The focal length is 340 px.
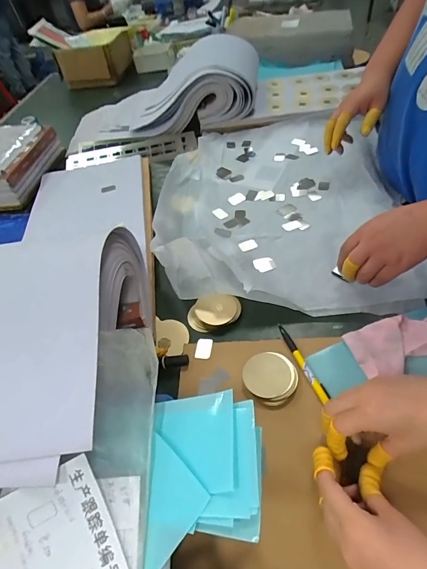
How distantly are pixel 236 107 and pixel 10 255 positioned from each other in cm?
64.6

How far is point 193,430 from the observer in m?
0.339

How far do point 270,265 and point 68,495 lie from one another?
420 mm

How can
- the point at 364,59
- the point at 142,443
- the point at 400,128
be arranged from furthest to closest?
the point at 364,59 → the point at 400,128 → the point at 142,443

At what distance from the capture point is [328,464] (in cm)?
33.1

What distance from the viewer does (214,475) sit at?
0.305 m

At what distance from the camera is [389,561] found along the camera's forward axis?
25.8 cm

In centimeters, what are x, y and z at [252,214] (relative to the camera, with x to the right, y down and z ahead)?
(7.9, -14.0, 67.8)

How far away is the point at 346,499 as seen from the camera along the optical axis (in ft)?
0.974

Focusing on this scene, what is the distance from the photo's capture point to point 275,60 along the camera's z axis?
1.003m

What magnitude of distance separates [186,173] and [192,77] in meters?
0.245

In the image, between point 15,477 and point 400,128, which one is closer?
point 15,477

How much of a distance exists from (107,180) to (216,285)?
0.435 metres

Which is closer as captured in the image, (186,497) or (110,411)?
(186,497)

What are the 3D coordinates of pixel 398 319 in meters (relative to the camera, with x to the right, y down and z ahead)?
(0.244, 0.047, 0.446)

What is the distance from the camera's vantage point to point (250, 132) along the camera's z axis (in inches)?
34.01

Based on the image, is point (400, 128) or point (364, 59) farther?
point (364, 59)

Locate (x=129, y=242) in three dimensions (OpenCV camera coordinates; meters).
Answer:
(-0.128, -0.064, 0.510)

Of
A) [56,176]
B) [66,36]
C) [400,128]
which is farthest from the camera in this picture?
[66,36]

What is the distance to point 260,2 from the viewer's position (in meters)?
1.455

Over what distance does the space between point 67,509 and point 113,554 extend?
0.181ft

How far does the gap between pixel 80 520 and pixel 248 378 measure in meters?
0.226

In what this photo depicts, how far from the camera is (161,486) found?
0.319 metres
